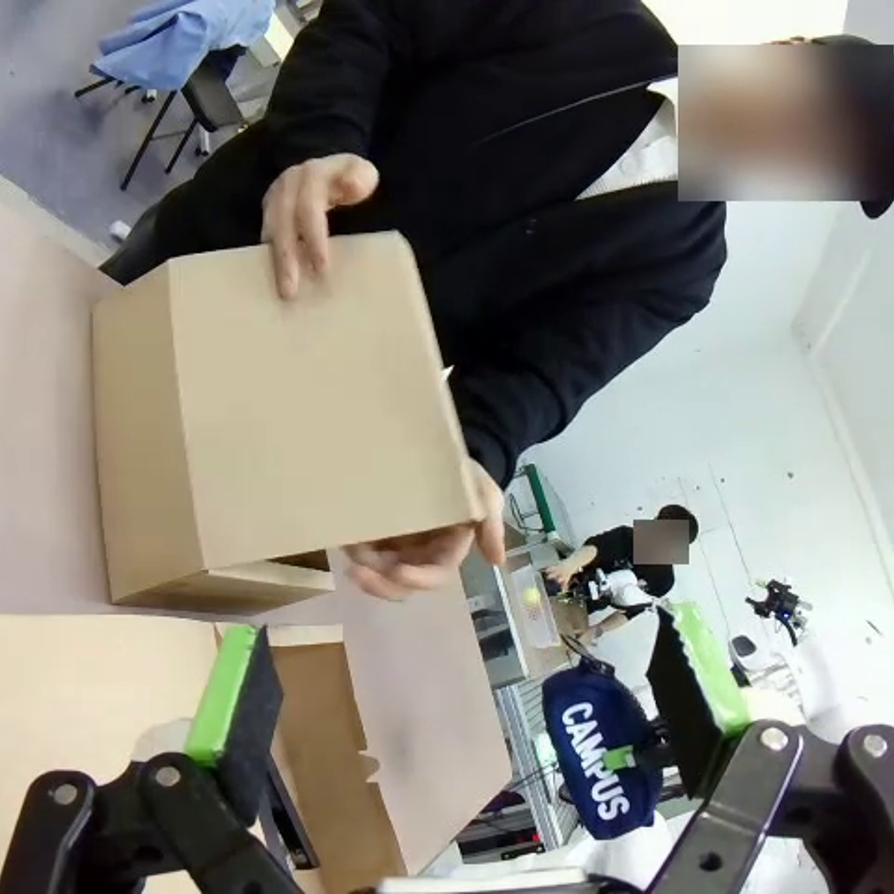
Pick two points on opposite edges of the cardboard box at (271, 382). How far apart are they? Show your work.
Actual span ≈ 26.7 cm
Edge pixels: (252, 249), (302, 596)
Span in the image = √((302 − 252)² + (596 − 249)²) = 351 px
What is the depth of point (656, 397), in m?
3.777
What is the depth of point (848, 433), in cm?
328.0
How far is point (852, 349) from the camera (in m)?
3.081
